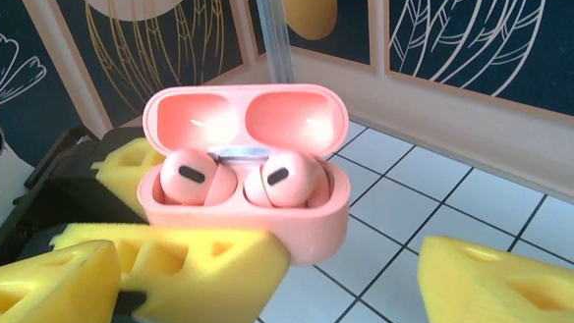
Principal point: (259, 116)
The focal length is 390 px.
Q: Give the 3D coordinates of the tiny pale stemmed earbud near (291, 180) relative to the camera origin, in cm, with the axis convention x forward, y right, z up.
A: [9.8, 0.8, -1.6]
